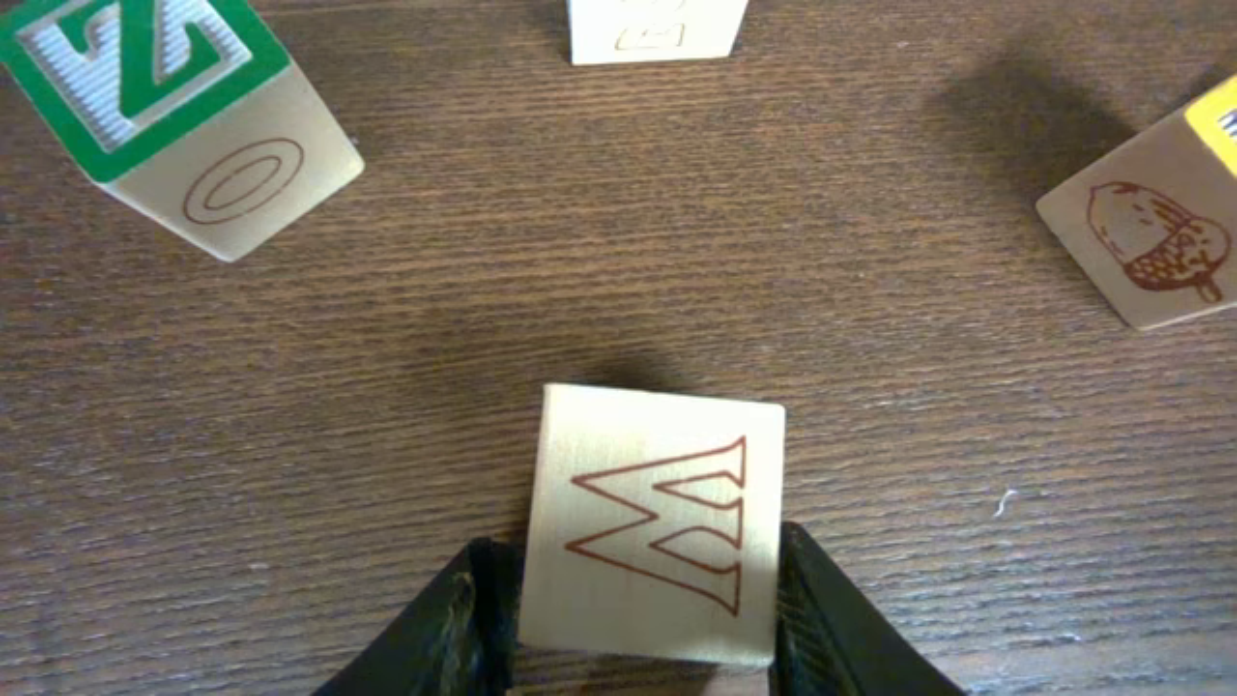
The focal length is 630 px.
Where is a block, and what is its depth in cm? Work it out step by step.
Position in the image: (650, 563)
Edges: (645, 654), (668, 395)
Size in pixels = sqrt((668 - 645)**2 + (654 - 395)**2) = 260 px
True size ~ 3.2 cm
Distance = focal length * true size / size in pixels = 630 * 3.2 / 260 = 7.8 cm
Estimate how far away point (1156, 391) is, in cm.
11.3
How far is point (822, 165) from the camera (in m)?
0.12
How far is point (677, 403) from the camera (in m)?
0.08
